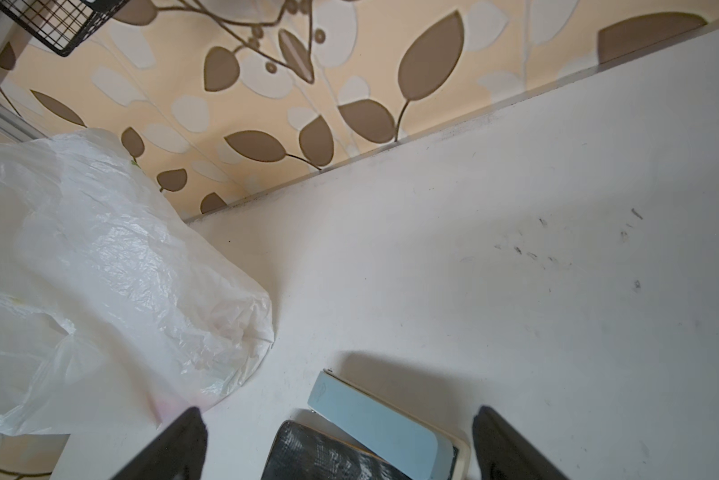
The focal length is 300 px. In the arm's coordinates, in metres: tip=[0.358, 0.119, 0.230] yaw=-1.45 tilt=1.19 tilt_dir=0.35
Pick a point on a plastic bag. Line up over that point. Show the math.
Plastic bag: pixel (84, 318)
Going straight down, the gripper lands at: (456, 468)
Error right in the image ~ -0.334 m
Error up in the image ~ 0.133 m
Image right, in the arm's axes = (cos(yaw), sin(yaw)) = (cos(-1.45), sin(-1.45)) = (0.121, -0.993)
Image up, in the arm's axes = (-sin(yaw), cos(yaw)) = (0.993, 0.121)
Move = error right * image right + error up * image up = -0.334 * (0.121, -0.993) + 0.133 * (0.993, 0.121) = (0.092, 0.348) m
Target = tip + move = (0.358, 0.119) + (0.092, 0.348) = (0.450, 0.467) m
Distance to move = sqrt(0.092**2 + 0.348**2) = 0.360 m
Lined up before the move (within 0.02 m)? 0.360 >= 0.02, so no
